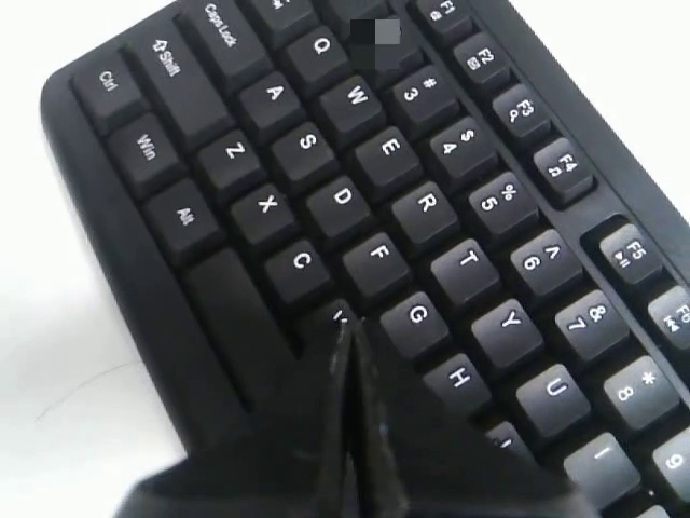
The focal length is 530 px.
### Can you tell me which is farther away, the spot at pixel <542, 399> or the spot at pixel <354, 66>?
spot at pixel <354, 66>

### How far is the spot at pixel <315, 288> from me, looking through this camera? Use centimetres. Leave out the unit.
14

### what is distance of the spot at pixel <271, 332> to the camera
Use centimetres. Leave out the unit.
14

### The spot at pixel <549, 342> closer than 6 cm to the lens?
No.

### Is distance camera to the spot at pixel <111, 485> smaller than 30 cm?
Yes.

